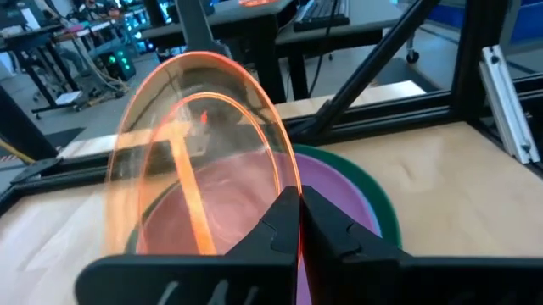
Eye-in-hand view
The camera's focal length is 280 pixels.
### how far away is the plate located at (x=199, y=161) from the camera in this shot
approx. 14.8cm

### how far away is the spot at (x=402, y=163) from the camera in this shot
approx. 35.6cm

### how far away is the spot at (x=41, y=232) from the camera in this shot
approx. 37.3cm

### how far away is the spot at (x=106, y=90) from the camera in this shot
approx. 413.2cm

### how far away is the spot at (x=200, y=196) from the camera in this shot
approx. 14.4cm

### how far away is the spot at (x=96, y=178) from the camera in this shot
approx. 44.6cm

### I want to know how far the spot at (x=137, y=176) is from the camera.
approx. 16.1cm

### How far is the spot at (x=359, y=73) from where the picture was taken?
approx. 38.5cm

